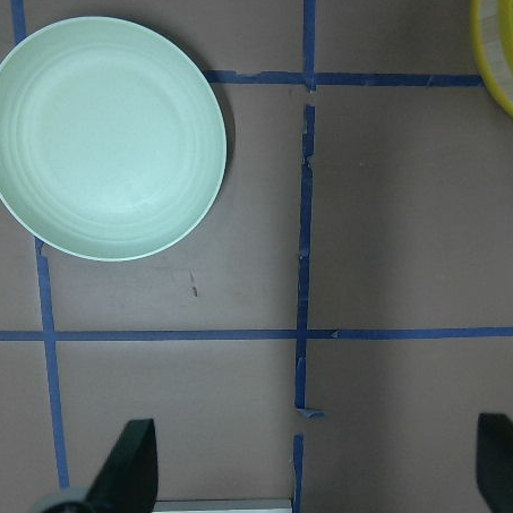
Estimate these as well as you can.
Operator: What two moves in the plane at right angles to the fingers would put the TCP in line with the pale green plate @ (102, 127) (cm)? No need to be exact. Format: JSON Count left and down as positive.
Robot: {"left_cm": 16, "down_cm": -12}
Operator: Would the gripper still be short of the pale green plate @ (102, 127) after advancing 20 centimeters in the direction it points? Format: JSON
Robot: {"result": true}
